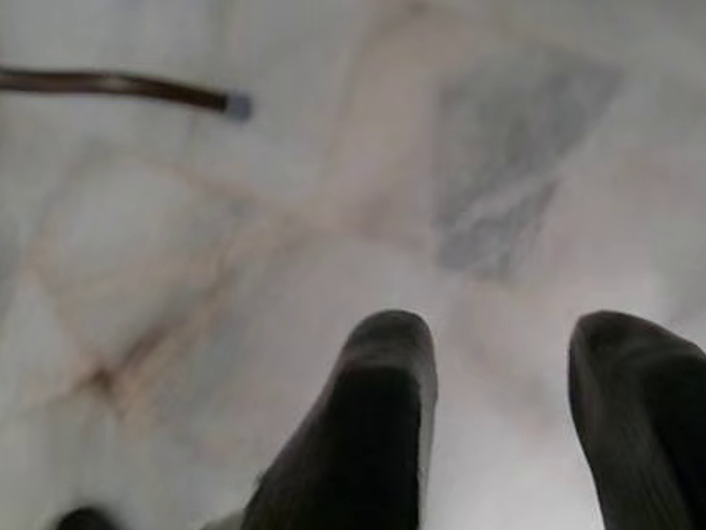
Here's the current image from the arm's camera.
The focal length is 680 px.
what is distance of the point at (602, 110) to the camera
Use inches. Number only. 26
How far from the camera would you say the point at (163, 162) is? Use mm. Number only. 732
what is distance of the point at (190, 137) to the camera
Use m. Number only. 0.73
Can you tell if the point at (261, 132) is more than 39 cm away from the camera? Yes
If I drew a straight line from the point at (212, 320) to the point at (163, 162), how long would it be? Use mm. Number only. 178
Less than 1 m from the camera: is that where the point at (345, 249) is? Yes
